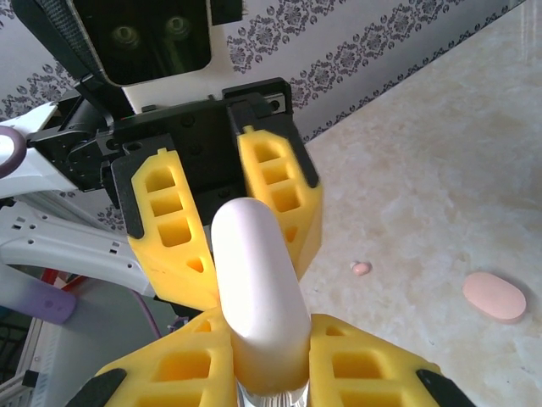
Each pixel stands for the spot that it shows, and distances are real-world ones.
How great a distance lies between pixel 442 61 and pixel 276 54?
12.44 inches

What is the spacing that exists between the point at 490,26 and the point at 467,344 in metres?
0.585

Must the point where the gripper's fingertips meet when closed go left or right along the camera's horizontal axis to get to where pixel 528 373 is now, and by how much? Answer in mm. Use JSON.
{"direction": "right", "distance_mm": 244}

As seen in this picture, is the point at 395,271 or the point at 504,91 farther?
the point at 504,91

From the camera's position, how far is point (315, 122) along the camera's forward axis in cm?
74.3

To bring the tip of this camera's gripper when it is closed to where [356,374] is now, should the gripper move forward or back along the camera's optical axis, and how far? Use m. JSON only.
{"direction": "back", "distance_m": 0.023}

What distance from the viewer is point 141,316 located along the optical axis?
63.4 cm

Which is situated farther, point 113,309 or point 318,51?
point 113,309

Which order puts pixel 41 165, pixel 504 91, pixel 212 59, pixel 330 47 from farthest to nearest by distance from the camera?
pixel 330 47 → pixel 504 91 → pixel 41 165 → pixel 212 59

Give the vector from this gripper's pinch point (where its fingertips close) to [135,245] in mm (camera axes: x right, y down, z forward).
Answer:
(-48, -22, 22)

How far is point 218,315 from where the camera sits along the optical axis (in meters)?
0.086

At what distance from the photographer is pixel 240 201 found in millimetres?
97

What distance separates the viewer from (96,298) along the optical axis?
742mm

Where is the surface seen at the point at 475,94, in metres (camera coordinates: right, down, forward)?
(0.335, -0.184, 0.540)

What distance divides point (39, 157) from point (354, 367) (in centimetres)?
29.3

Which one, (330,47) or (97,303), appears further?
(97,303)

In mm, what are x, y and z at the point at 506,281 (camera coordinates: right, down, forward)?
(246, 78, 346)

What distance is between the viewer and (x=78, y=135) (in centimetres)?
24.4

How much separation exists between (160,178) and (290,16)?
1.868 feet

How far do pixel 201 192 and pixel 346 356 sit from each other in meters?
0.122

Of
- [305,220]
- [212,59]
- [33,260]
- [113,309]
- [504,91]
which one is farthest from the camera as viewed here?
[113,309]

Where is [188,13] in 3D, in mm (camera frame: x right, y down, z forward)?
(-29, -67, 114)

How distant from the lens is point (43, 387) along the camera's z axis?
2.159 ft

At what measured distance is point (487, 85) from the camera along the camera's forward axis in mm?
539

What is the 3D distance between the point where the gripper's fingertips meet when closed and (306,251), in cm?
3.7

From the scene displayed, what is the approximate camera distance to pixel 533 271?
35.9 cm

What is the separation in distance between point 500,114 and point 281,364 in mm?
571
